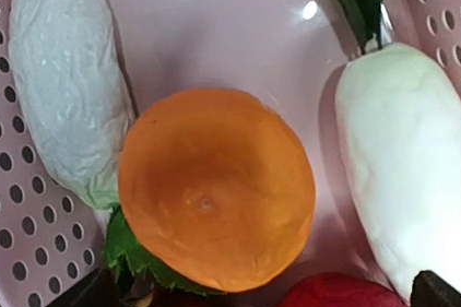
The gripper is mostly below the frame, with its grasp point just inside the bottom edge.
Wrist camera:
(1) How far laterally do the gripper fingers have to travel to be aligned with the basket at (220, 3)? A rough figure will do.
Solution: left 2 cm
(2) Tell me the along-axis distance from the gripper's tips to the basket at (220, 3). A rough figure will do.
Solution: 11 cm
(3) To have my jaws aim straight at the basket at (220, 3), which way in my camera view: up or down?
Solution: up
